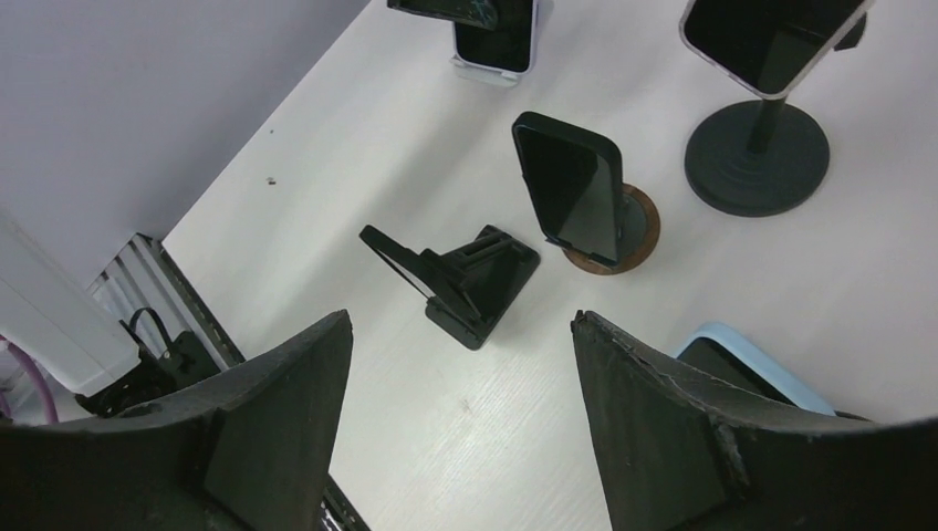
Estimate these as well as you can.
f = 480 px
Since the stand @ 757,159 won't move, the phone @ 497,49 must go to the right in the image to meet it.
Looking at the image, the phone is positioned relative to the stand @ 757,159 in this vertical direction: up.
